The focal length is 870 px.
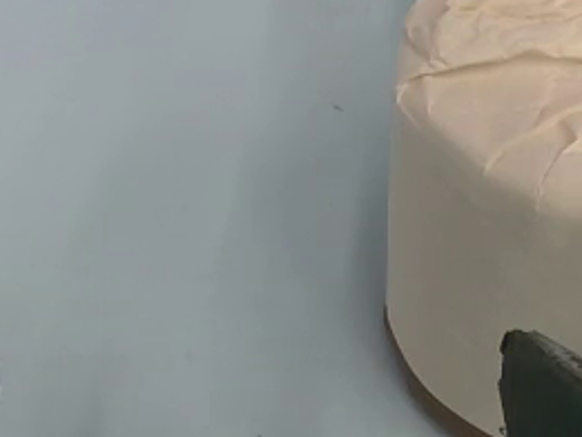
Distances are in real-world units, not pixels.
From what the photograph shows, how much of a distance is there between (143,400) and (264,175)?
0.313 feet

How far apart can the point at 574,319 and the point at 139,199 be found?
17.6cm

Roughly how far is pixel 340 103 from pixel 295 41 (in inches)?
1.65

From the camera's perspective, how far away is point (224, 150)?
12.54 inches

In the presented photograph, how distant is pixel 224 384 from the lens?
0.255m

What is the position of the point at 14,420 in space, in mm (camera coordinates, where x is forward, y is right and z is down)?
(250, -81, 59)

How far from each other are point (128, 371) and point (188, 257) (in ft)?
0.149

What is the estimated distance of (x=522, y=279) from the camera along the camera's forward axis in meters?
0.168

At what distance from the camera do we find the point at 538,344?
139 millimetres

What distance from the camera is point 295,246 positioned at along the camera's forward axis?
0.945ft

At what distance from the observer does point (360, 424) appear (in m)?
0.244

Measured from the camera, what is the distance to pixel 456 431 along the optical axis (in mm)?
241

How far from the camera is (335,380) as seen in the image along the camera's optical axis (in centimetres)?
25.4

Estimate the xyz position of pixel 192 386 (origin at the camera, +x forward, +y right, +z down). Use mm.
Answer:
(255, -29, 50)

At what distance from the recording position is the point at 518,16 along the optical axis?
0.170m

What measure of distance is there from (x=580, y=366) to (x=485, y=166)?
4.5cm

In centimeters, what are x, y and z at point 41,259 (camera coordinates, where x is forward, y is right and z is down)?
(29.0, -8.4, 1.4)

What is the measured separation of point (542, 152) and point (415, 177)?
30 millimetres
